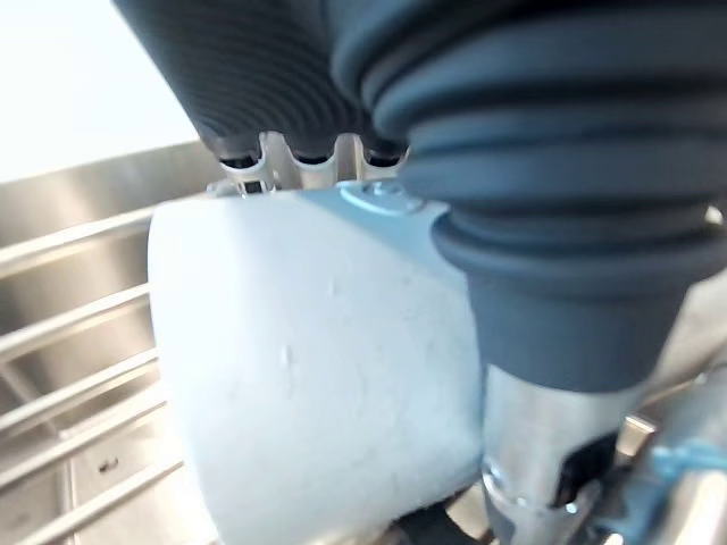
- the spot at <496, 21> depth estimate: 4.3 centimetres
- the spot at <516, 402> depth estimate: 6.3 centimetres
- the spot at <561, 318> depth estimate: 5.3 centimetres
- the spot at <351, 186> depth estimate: 8.6 centimetres
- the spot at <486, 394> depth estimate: 6.8 centimetres
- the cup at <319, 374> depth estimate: 6.0 centimetres
